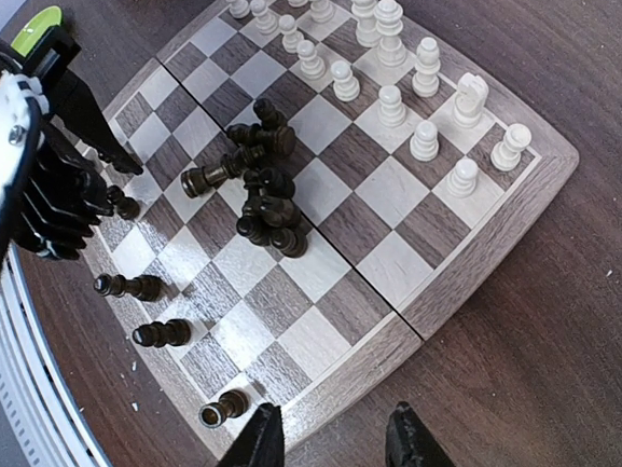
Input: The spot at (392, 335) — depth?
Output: 182 millimeters or so.
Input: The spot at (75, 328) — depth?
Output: 265 millimeters or so.
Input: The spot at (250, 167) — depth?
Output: 207 millimeters or so.
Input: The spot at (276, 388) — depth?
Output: 192 millimeters or so.
